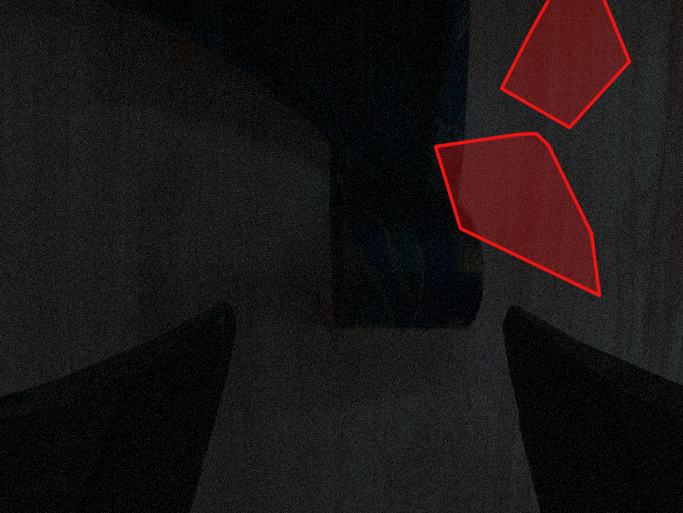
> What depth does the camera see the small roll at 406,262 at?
13.7 centimetres.
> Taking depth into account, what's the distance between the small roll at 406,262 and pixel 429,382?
7.0 centimetres.
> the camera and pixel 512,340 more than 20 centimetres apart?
No.
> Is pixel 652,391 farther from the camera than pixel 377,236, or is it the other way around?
Pixel 377,236.
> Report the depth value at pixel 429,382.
18.4 centimetres.
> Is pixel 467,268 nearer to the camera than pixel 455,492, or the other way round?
Pixel 467,268.
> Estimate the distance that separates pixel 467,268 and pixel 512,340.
2.7 centimetres.
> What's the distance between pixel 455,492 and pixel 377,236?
12.1 centimetres.
